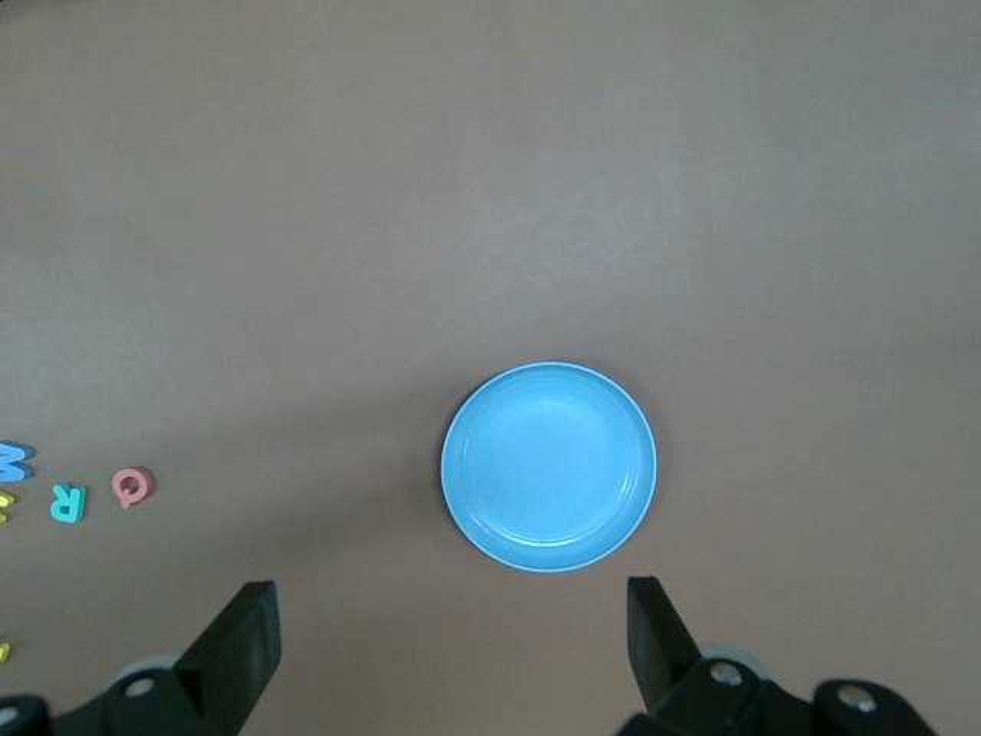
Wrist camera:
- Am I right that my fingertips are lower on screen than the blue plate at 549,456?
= yes
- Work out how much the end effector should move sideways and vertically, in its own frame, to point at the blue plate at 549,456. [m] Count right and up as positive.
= (0.067, -0.067)
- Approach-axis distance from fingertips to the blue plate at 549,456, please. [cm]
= 39.0
